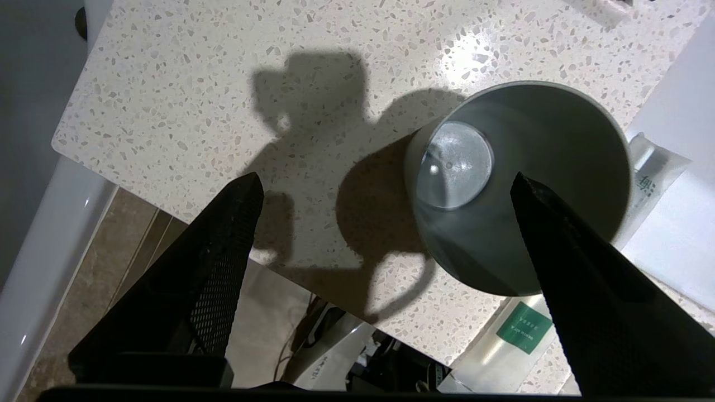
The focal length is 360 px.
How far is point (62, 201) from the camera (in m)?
0.475
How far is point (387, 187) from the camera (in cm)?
23.8
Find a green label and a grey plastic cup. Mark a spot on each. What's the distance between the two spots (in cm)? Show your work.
Green label: at (525, 327), depth ≈ 24.3 cm
Grey plastic cup: at (529, 127), depth ≈ 18.3 cm
Offset across the image ≈ 12.4 cm
Depth offset = 24.3 - 18.3 = 6.0 cm
Distance = √(offset across the image² + depth offset²) = √(12.4² + 6.0²) = 13.8 cm
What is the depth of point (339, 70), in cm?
22.5
